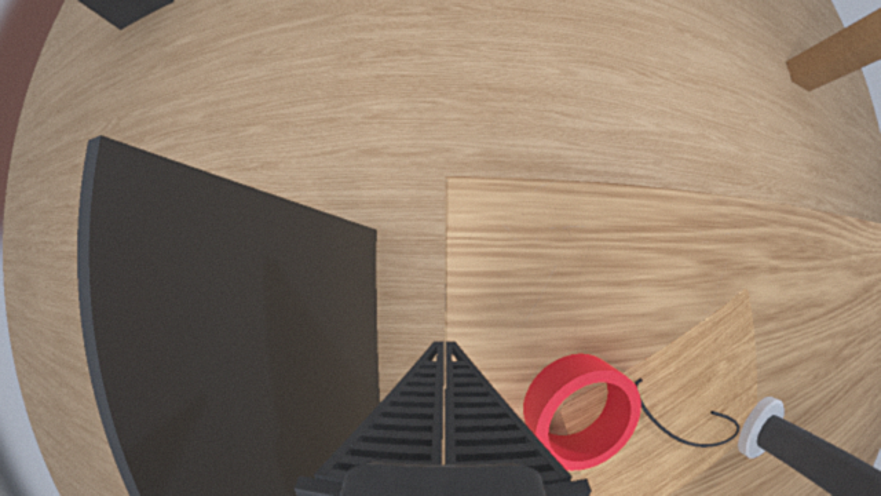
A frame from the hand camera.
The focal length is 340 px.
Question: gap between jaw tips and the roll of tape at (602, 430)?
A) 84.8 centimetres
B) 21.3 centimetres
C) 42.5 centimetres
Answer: B)

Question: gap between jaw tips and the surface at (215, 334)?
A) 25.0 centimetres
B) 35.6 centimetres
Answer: A)

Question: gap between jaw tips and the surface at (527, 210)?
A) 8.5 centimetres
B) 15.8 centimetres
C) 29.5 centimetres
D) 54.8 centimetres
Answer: B)

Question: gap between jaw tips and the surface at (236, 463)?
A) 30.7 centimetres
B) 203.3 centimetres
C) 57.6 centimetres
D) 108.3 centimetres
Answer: A)

